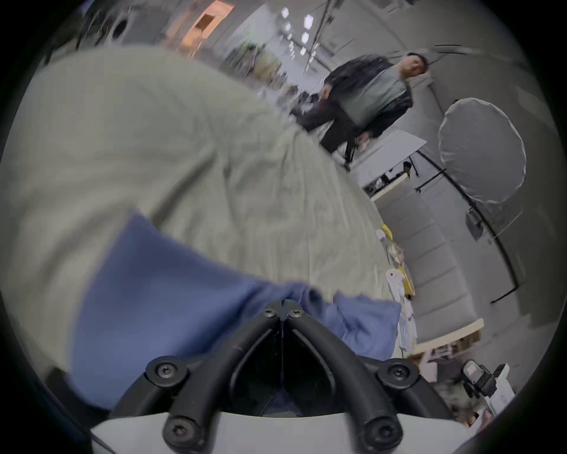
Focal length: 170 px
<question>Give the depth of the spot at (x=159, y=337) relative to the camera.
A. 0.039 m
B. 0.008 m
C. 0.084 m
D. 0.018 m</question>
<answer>C</answer>
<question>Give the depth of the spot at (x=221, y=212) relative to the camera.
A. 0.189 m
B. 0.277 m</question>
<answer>A</answer>
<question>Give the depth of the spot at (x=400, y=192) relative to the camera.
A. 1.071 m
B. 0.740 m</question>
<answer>A</answer>
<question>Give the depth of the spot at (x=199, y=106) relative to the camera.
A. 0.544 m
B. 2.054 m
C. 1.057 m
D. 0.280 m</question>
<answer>D</answer>
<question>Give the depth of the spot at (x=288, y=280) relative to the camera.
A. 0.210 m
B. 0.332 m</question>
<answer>A</answer>
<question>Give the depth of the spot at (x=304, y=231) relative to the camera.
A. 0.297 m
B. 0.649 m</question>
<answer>A</answer>
